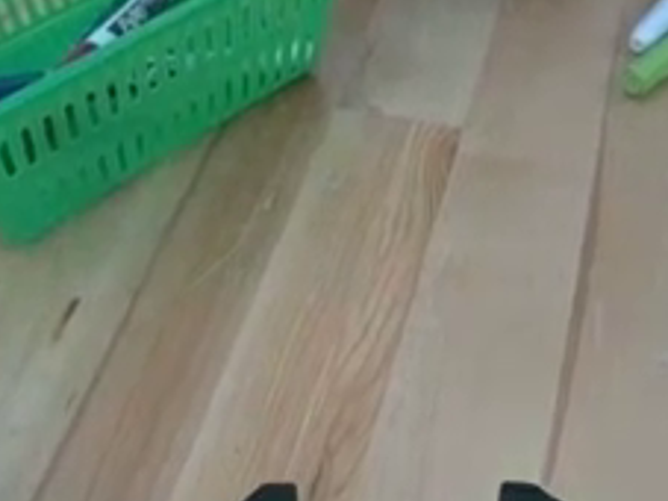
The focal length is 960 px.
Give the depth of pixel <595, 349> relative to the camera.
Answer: 25.8 cm
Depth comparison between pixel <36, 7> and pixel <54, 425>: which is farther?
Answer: pixel <36, 7>
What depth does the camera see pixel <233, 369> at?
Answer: 25.6 cm
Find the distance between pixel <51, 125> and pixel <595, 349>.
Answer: 16.1 cm
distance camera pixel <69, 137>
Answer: 27.4 cm
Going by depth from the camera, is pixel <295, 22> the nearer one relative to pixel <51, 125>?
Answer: nope
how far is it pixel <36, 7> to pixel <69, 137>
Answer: 10.5 cm
